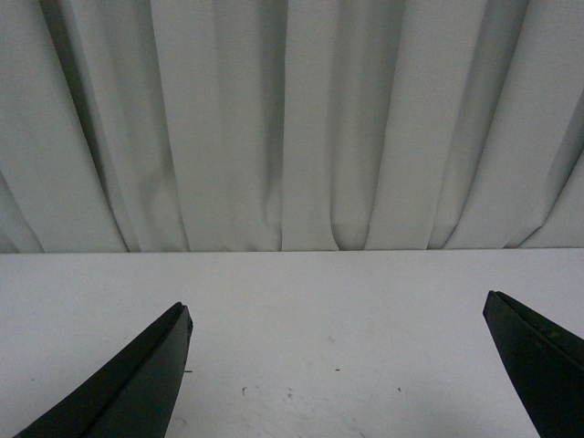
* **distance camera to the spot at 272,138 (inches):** 18.1
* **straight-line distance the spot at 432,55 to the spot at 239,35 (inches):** 8.0
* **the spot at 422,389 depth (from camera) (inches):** 14.4
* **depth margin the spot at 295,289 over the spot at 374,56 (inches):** 3.7
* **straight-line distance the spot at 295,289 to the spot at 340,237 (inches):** 4.5
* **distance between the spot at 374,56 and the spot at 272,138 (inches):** 6.0
